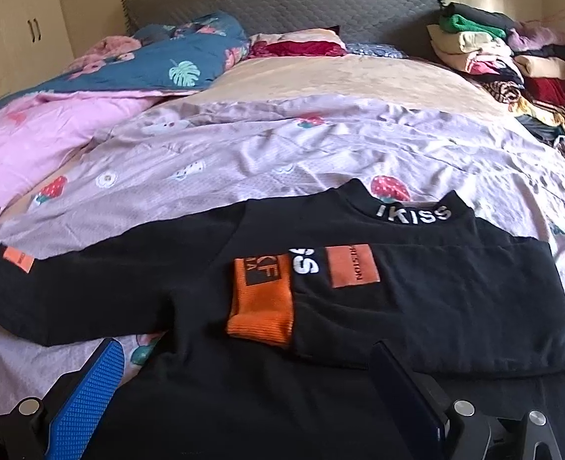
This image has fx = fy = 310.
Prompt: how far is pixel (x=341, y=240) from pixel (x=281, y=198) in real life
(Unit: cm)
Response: 9.1 centimetres

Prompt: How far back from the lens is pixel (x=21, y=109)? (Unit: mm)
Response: 522 millimetres

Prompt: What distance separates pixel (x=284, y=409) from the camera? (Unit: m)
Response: 0.173 metres

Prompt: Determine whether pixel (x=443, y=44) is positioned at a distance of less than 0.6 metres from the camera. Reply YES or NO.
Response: NO

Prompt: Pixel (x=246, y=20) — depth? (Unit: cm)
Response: 160.7 centimetres

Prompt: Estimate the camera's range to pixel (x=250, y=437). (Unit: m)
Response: 0.151 metres

